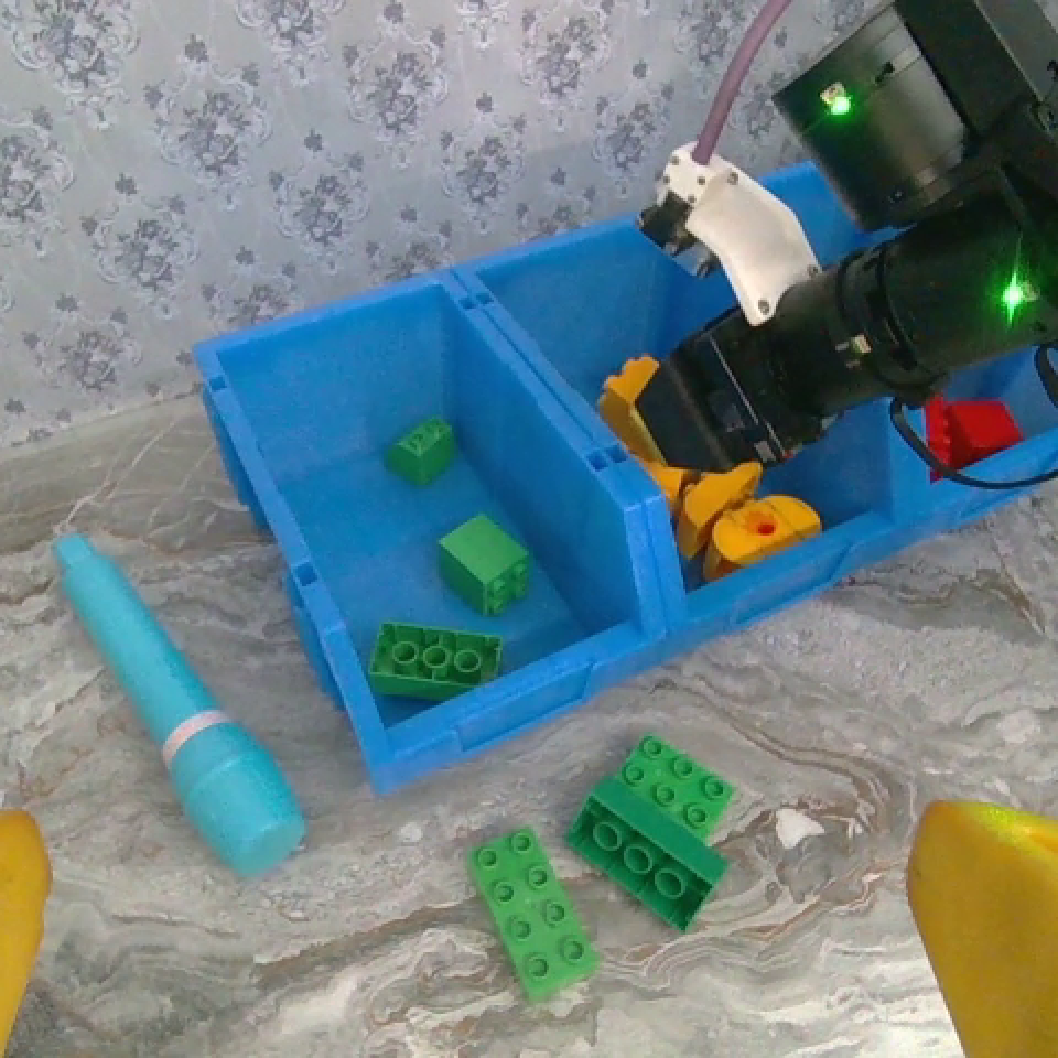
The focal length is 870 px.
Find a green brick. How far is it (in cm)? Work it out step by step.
Position in the image: (549, 948)
Edge pixels: (494, 840), (567, 985)
Span in pixels = √((567 - 494)² + (985 - 840)²) = 162 px
Physical span ≈ 6.5 cm
Distance = focal length · physical span / span in pixels = 870 · 6.5 / 162 = 34.9 cm
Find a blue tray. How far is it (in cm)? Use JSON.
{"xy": [501, 342], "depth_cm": 45.4}
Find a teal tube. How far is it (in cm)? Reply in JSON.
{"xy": [232, 787], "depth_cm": 37.5}
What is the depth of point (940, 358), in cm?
30.9
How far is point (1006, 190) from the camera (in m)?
0.266
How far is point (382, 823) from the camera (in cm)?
40.8
